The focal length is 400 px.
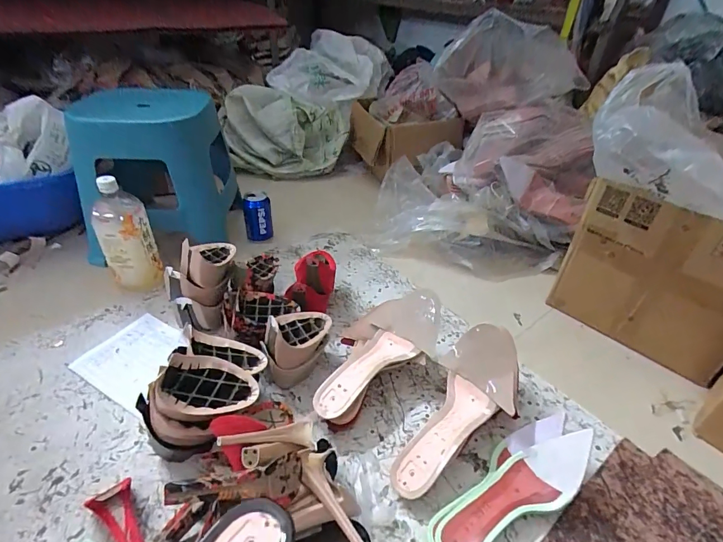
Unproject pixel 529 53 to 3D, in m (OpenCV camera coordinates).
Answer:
(0.445, -0.577, 1.060)

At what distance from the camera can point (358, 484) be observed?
515 mm

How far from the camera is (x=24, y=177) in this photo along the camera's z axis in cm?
84.0

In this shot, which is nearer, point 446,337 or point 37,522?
point 37,522

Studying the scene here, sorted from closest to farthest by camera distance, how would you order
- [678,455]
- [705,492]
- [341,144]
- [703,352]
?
[705,492], [678,455], [703,352], [341,144]

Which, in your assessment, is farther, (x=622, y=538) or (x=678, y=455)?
(x=678, y=455)

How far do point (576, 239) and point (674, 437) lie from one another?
0.354m

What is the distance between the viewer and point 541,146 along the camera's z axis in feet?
3.375

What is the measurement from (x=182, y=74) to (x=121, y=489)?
1.462 m

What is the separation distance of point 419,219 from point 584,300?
1.258 ft

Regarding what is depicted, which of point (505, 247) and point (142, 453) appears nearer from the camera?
point (142, 453)

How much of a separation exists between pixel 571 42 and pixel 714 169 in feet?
3.418

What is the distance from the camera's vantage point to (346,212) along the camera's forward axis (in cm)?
133.3

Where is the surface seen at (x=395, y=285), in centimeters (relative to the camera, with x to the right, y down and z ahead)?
(7.4, 3.1, 87.8)

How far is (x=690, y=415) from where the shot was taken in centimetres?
64.1

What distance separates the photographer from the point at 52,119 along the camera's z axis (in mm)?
857

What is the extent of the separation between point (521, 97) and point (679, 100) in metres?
0.538

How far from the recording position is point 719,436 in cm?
60.3

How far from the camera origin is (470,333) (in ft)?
1.963

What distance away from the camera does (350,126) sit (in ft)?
4.351

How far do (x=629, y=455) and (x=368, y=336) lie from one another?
0.421 metres

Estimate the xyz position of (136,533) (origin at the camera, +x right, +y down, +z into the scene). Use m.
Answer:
(-0.260, 0.303, 0.462)

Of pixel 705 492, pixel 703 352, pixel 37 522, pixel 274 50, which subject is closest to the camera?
pixel 37 522
